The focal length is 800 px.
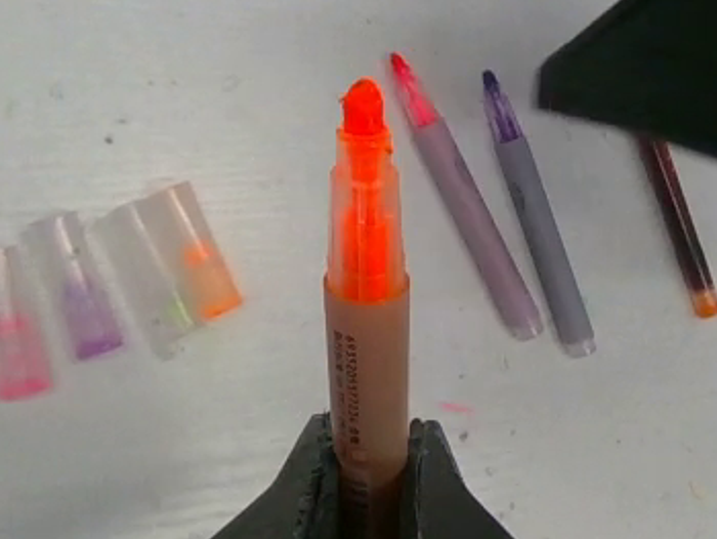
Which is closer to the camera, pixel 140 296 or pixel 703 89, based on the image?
pixel 703 89

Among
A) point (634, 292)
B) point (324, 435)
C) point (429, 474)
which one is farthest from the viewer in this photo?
point (634, 292)

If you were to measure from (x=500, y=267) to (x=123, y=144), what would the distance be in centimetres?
12.4

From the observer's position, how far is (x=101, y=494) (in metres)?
0.224

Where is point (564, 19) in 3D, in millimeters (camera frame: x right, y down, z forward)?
(77, -93, 294)

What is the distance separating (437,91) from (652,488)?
0.556 ft

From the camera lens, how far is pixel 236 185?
0.244m

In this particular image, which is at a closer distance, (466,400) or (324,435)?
(324,435)

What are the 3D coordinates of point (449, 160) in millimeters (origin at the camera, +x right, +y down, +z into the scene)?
(30, -36, 263)

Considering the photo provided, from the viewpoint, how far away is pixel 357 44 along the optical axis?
0.860 ft

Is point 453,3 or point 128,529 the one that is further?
point 453,3

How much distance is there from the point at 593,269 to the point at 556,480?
0.078 meters

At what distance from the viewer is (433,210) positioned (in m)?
0.268

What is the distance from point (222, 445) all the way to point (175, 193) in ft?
0.245

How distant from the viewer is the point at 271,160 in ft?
0.816

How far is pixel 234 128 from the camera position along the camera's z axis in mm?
245

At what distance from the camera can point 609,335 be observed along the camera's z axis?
292mm

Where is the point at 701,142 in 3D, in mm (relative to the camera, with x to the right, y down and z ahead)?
(83, -31, 187)

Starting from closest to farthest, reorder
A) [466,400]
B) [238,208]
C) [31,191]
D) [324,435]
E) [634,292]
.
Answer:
[324,435], [31,191], [238,208], [466,400], [634,292]

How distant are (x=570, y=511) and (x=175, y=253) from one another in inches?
6.48

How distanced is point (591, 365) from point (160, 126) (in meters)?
0.170

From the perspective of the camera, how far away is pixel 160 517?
22.9 cm

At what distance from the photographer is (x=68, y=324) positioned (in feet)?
0.733
